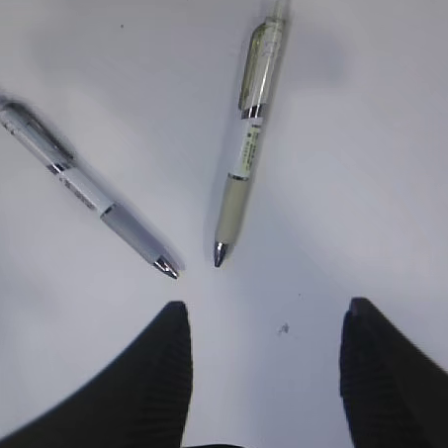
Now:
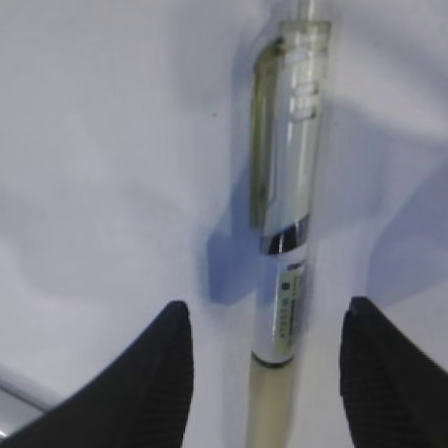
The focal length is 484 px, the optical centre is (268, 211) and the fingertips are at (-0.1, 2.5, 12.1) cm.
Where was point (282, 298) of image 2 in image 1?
[246, 141]
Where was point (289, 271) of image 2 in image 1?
[252, 127]
